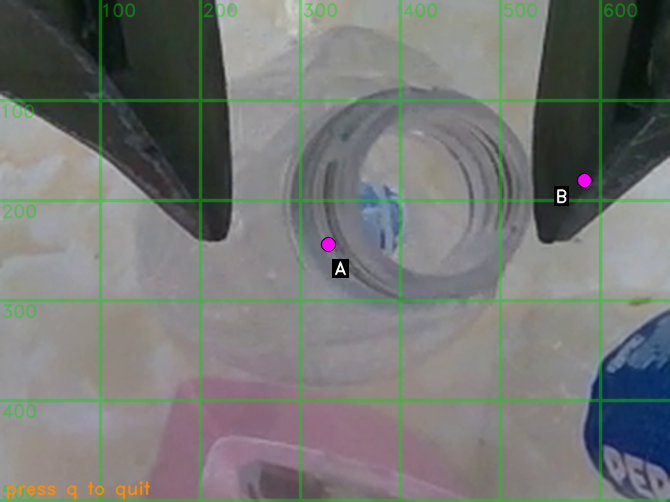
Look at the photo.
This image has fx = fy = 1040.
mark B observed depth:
11.5 centimetres
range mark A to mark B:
3.4 centimetres
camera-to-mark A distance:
13.2 centimetres
